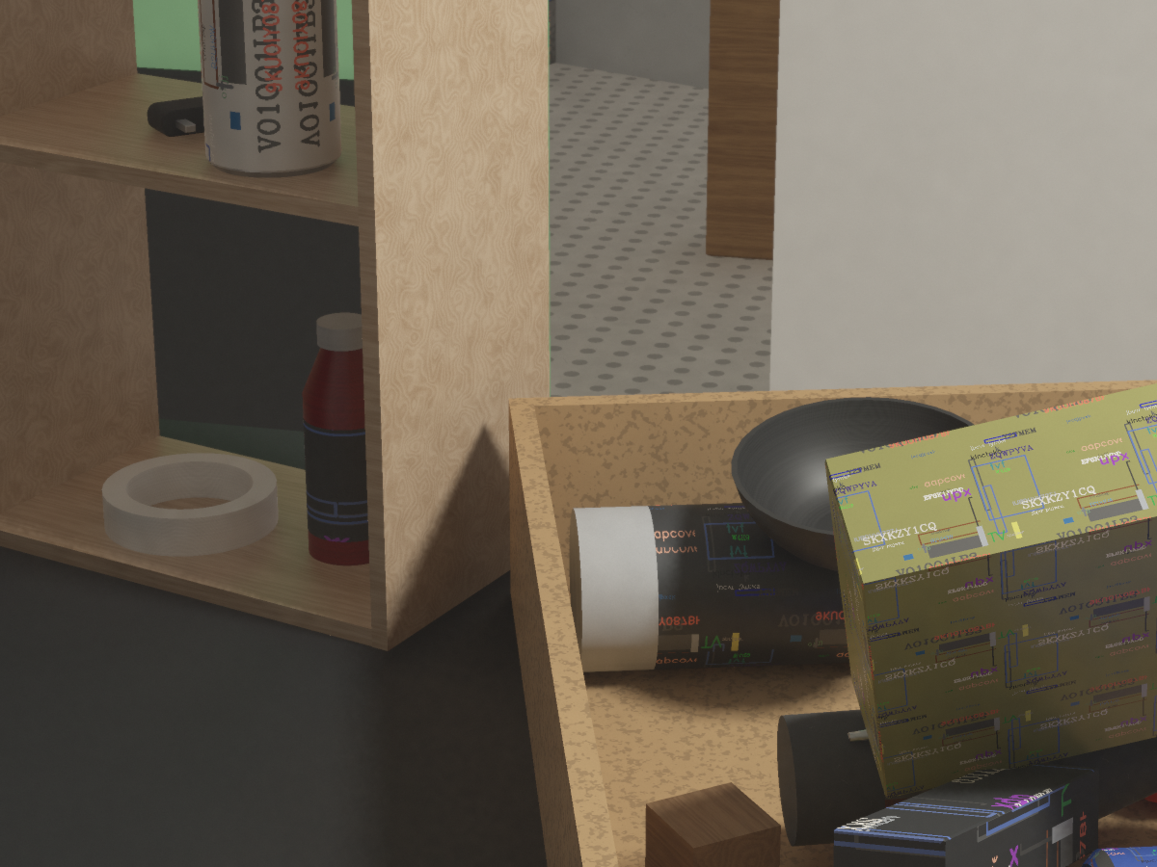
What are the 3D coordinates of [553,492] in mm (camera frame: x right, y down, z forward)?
(-14, 33, 1499)

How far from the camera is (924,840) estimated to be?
1.002 metres

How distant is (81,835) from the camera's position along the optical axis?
1274 mm

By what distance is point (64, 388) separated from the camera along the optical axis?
1.647 m

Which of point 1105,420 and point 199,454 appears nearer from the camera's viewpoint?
point 1105,420

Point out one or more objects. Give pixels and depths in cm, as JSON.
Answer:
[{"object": "box", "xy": [982, 823], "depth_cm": 103.7}]

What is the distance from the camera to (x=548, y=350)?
5.101 ft

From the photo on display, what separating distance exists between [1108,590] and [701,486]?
0.452m

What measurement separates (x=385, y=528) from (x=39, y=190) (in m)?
0.334

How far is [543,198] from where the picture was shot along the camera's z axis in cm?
151.7

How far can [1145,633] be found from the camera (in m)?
1.107

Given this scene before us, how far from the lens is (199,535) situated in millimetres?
1553

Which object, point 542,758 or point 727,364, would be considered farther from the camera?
point 727,364

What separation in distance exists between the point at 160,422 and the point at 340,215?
1.473ft

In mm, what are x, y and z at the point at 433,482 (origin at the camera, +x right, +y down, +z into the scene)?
(-80, 27, 1471)

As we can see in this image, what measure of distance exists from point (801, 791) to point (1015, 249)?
142.7 centimetres

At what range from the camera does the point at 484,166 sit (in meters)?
1.456

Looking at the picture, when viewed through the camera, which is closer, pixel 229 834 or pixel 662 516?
pixel 229 834
